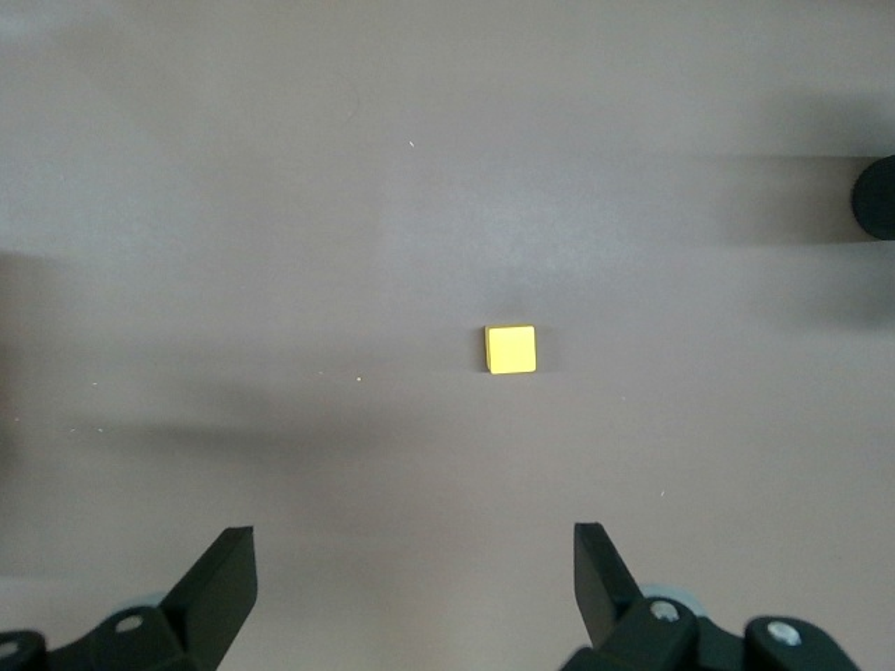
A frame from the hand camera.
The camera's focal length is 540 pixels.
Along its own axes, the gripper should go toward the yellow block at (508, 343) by 7.7 cm to the right and 0.5 cm up.
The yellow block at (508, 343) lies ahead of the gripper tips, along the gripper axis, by 42.4 cm.
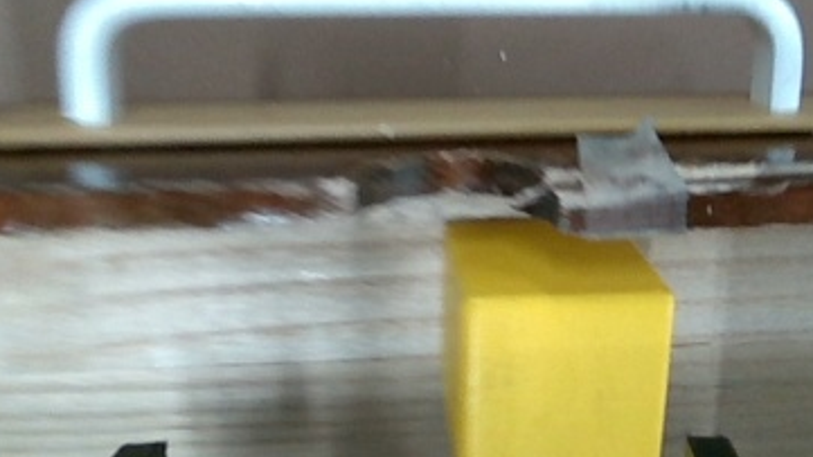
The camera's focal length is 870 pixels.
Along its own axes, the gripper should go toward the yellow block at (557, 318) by 2.6 cm to the right and 1.8 cm up.
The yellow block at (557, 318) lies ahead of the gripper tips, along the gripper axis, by 2.4 cm.
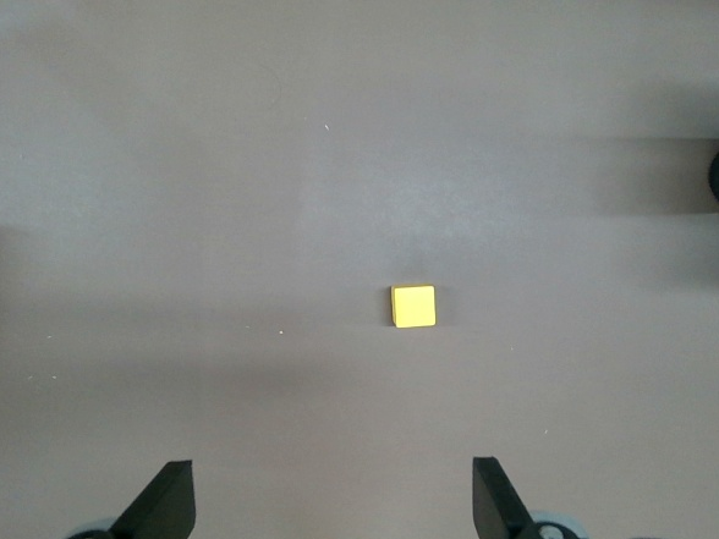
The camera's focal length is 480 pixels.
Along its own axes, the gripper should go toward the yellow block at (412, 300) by 7.4 cm to the right and 0.5 cm up.
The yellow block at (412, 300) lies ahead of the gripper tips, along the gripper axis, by 42.5 cm.
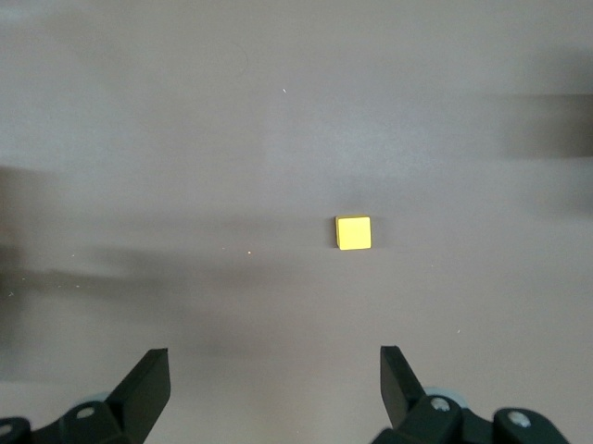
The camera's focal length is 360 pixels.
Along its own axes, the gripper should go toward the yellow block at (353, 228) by 10.0 cm to the right and 0.5 cm up.
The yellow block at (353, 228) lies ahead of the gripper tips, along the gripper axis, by 39.8 cm.
